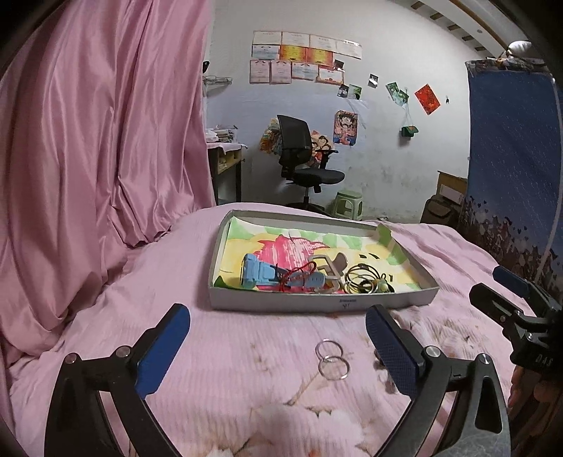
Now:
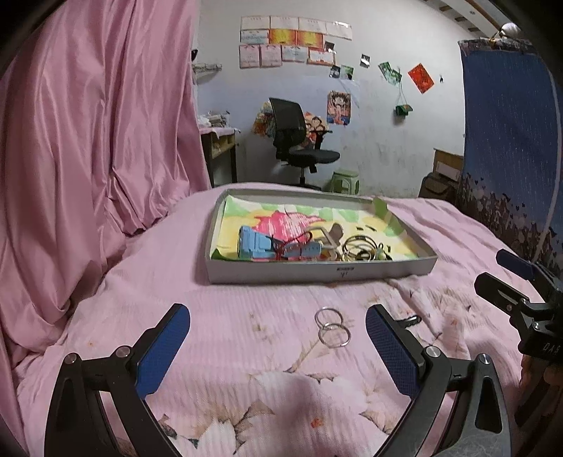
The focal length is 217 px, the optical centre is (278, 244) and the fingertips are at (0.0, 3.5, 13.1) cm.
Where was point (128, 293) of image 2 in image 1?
[128, 313]
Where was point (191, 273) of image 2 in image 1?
[193, 297]
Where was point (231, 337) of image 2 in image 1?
[231, 367]
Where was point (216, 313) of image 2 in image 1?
[217, 342]
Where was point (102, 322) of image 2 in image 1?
[101, 341]
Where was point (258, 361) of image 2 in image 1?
[258, 392]
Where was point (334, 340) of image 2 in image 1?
[333, 373]
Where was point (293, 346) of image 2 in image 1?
[293, 379]
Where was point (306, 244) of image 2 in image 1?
[309, 275]
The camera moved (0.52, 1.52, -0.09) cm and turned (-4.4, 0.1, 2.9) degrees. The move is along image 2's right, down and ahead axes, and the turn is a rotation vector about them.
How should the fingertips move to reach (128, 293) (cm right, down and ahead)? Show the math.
In image 1: (128, 313)
Lens distortion: too large to triangulate
Estimated depth ≈ 20.2 cm
Right of the camera ≈ -17.3 cm
Down from the camera ≈ 5.6 cm
Offset = (right, down, depth) - fingertips = (-17.3, 5.6, 20.2) - (0.0, 3.5, 13.1) = (-17.3, 2.1, 7.1) cm
Between the fingers? no
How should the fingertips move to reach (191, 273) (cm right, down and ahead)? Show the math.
In image 1: (193, 297)
Lens distortion: too large to triangulate
Estimated depth ≈ 25.0 cm
Right of the camera ≈ -10.7 cm
Down from the camera ≈ 3.5 cm
Offset = (right, down, depth) - fingertips = (-10.7, 3.5, 25.0) - (0.0, 3.5, 13.1) = (-10.7, 0.0, 11.9) cm
Between the fingers? no
